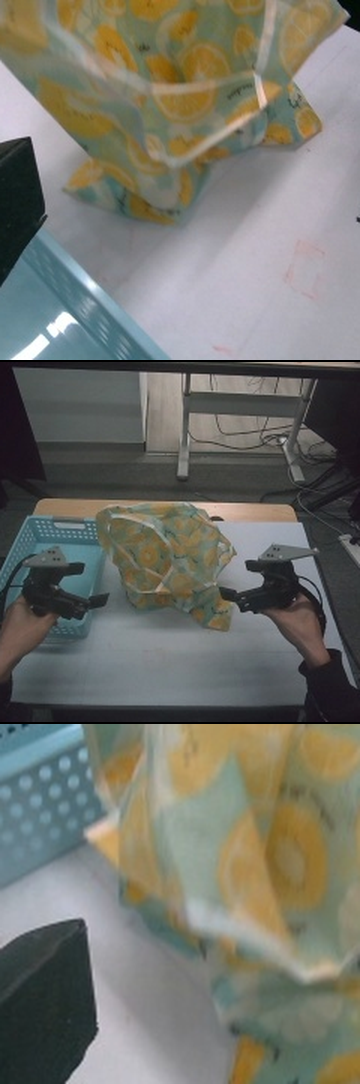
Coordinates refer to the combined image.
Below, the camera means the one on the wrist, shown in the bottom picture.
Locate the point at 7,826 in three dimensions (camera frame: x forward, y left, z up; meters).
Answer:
(0.361, 0.117, 0.054)

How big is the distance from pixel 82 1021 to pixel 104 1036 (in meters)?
0.198

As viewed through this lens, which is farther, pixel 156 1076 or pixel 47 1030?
pixel 156 1076

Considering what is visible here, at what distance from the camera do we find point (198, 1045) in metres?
0.262

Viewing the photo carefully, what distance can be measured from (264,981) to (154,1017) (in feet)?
0.303

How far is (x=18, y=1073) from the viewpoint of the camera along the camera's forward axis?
7.4cm

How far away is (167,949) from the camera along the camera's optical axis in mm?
312

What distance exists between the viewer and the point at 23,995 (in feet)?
0.244

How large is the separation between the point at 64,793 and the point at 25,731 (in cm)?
19.9

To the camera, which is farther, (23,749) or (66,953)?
(23,749)

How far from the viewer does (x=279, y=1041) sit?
21.3 cm

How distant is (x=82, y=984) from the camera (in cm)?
9.3

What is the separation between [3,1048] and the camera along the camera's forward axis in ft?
0.230

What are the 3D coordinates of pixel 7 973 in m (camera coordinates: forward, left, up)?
(0.077, 0.025, -0.010)

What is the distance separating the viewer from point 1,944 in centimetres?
35.4

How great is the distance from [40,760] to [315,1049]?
26.0 centimetres

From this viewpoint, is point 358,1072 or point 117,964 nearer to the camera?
point 358,1072
